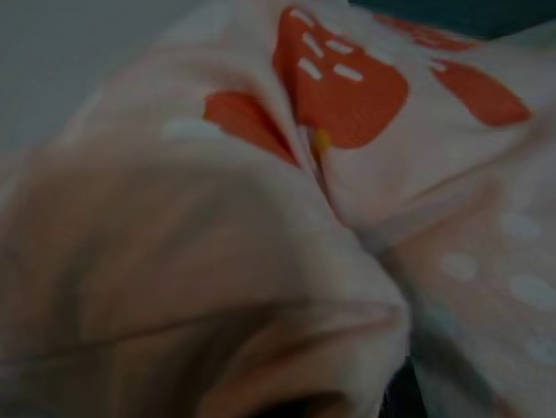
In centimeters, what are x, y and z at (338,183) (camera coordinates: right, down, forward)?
(1.4, -0.6, 9.3)

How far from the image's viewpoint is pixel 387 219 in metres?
0.091

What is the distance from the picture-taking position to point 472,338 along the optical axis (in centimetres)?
7.7

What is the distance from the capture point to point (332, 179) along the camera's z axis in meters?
0.093

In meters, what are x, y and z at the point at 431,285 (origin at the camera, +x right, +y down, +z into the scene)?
(0.031, 0.016, 0.083)

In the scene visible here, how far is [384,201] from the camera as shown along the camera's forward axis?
0.093 m

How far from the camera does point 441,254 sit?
8.7cm

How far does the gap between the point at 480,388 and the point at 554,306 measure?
0.023m

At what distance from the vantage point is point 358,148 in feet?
0.329

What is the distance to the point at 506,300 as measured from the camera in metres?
0.080

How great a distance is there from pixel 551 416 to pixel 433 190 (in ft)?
0.165

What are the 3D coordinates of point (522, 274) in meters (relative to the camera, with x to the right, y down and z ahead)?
(0.050, 0.013, 0.083)

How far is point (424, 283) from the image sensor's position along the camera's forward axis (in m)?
0.083

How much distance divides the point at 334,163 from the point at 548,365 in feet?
0.190

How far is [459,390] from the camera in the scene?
2.90 inches
